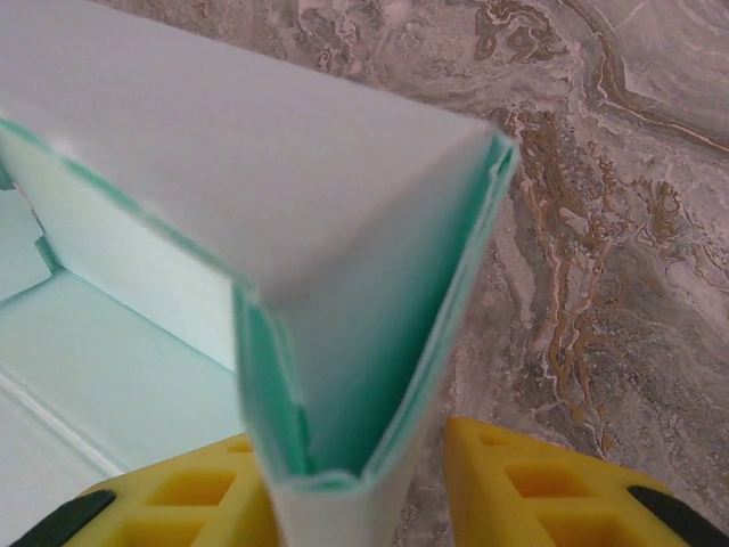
Which object, pixel (484,25) or pixel (517,288), has more distance to the camera?
Options: pixel (484,25) | pixel (517,288)
=> pixel (484,25)
Say whether pixel (412,74) is located less than 500 millimeters from the camera that shot this.
Options: Yes | No
=> Yes
Give the depth of pixel (639,509) relative to the camera.
Options: 82 millimeters | 58 millimeters
=> 58 millimeters
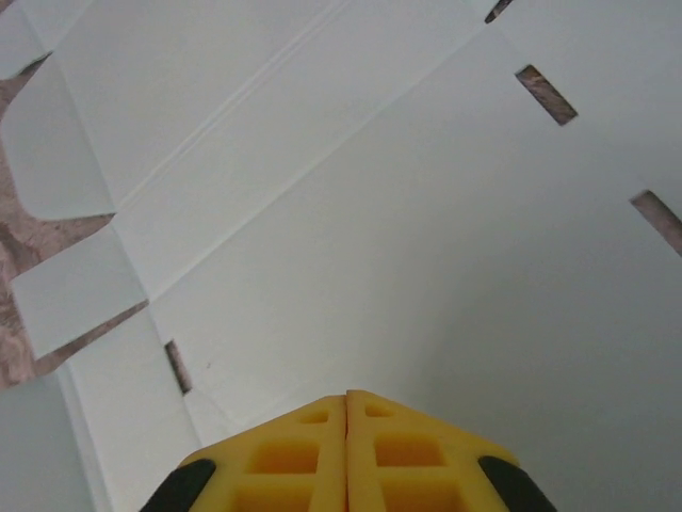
Which object, pixel (482,180) or pixel (217,286), has more distance to the camera?
Options: pixel (482,180) | pixel (217,286)
=> pixel (217,286)
Say whether pixel (375,83) is located less than 50 millimeters from the camera that shot this.
Options: No | Yes
=> No
Give the depth of pixel (373,472) relative to the camera.
Options: 37 millimeters | 60 millimeters
=> 60 millimeters
